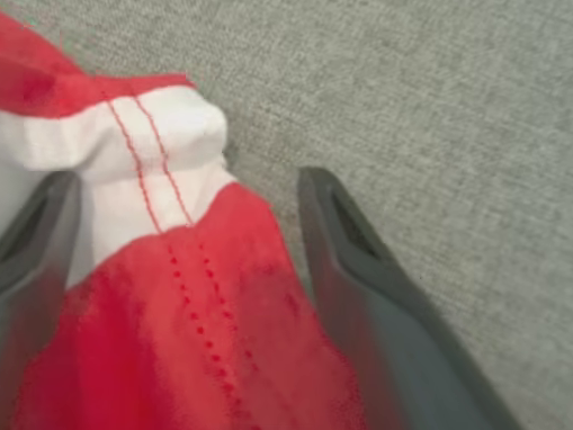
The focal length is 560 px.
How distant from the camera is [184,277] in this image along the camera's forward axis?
94 mm

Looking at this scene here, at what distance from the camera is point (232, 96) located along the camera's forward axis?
113 millimetres

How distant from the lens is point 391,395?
73mm

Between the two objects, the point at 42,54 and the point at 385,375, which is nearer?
the point at 385,375

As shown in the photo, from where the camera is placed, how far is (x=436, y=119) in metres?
0.114

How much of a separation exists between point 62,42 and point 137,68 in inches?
0.77

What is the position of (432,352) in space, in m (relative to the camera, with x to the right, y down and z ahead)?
(0.017, 0.016, 0.073)

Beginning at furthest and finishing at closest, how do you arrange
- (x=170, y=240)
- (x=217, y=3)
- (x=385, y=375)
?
1. (x=217, y=3)
2. (x=170, y=240)
3. (x=385, y=375)

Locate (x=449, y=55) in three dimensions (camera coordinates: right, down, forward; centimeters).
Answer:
(3.3, -3.2, 11.8)

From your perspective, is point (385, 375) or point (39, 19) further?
point (39, 19)

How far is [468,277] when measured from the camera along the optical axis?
10.8 cm

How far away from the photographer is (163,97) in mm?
100

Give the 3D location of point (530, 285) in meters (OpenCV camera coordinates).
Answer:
(0.041, 0.012, 0.108)

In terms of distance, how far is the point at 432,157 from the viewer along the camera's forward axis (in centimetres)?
11.2

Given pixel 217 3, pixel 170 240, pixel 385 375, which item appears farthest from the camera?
pixel 217 3

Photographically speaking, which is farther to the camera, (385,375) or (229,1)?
(229,1)

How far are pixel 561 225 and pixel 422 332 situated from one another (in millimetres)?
49

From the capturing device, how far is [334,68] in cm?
11.6

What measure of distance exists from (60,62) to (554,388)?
0.340 ft

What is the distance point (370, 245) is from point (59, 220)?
50 millimetres

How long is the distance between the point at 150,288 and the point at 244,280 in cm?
1.6

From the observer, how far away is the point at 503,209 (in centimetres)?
11.1
